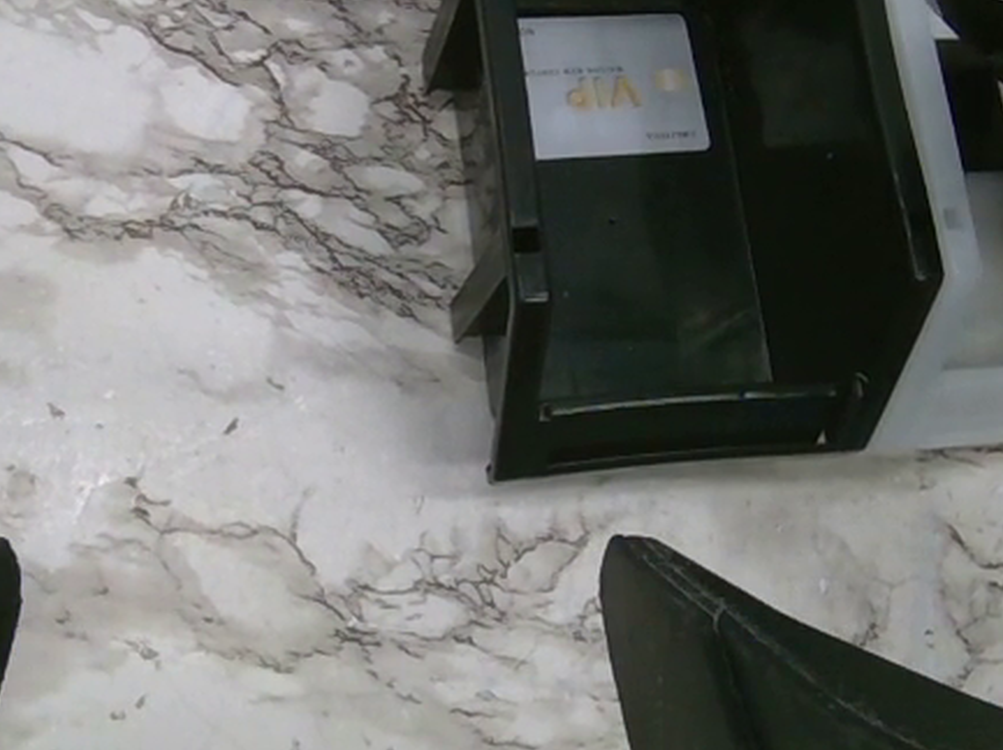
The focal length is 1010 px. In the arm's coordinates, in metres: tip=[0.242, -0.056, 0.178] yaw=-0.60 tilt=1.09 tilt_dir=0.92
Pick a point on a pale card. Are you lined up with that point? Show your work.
Pale card: pixel (615, 86)
Going straight down, the gripper lands at: (279, 606)
Offset right in the picture ~ 0.116 m
Offset up in the picture ~ 0.181 m
Picture right, in the arm's axes = (cos(yaw), sin(yaw)) = (cos(-0.60), sin(-0.60)) = (0.825, -0.565)
Picture up, in the arm's axes = (-sin(yaw), cos(yaw)) = (0.565, 0.825)
Move = offset right * picture right + offset up * picture up = 0.116 * (0.825, -0.565) + 0.181 * (0.565, 0.825) = (0.198, 0.084) m
Target = tip + move = (0.242, -0.056) + (0.198, 0.084) = (0.440, 0.028) m
Distance to move = sqrt(0.198**2 + 0.084**2) = 0.215 m
Lined up (within 0.02 m)? 0.215 >= 0.02, so no
